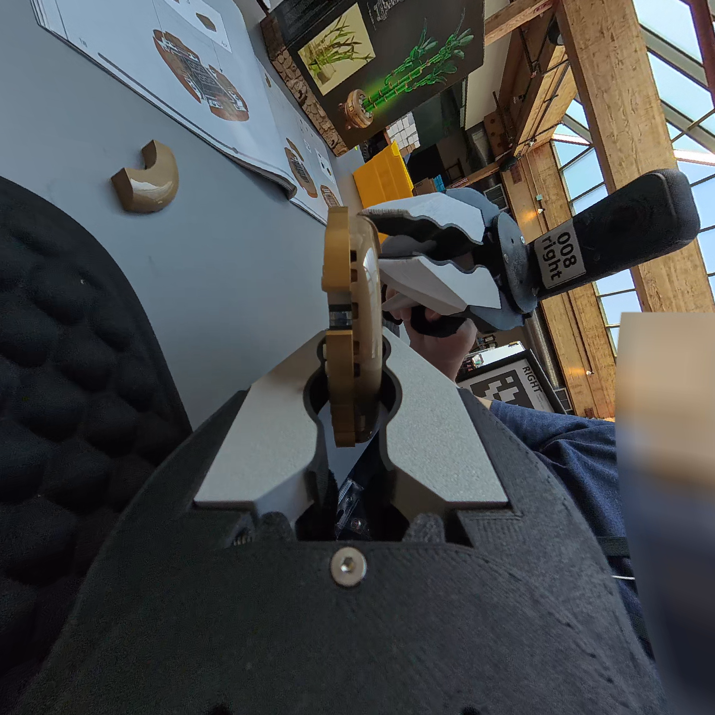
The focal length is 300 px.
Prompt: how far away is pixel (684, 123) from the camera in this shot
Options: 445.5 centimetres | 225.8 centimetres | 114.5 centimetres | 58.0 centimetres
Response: 445.5 centimetres

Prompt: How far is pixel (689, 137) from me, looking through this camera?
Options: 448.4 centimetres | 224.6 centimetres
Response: 448.4 centimetres

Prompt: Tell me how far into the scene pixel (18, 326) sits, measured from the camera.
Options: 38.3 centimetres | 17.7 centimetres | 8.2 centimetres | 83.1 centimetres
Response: 8.2 centimetres

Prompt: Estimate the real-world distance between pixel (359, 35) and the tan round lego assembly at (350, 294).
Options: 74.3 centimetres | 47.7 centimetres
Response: 47.7 centimetres

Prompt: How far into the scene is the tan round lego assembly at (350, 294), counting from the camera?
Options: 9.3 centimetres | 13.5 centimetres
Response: 9.3 centimetres

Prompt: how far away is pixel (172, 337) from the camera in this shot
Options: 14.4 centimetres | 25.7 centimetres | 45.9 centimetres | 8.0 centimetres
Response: 14.4 centimetres

